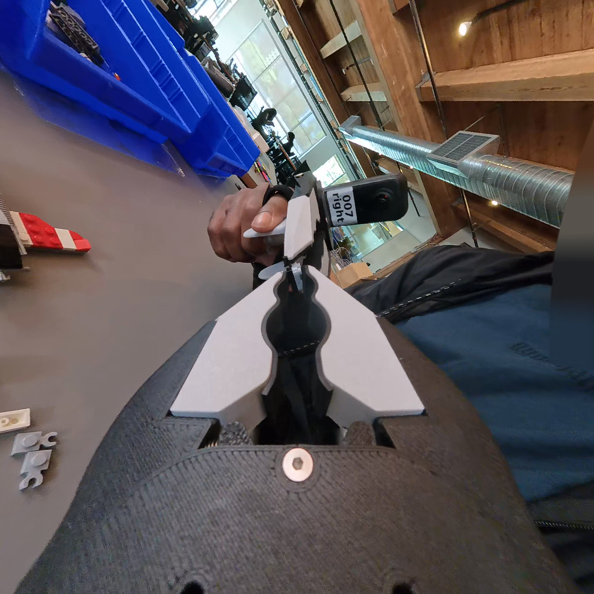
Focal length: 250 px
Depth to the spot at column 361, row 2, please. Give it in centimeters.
345.1 centimeters
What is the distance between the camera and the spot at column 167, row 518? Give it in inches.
1.7 inches
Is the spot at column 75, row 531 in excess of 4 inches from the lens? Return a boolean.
false
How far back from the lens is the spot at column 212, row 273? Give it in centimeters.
32.6 centimeters
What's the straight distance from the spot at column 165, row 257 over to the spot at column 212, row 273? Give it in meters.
0.069 meters
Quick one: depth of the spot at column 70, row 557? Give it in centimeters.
4.2 centimeters
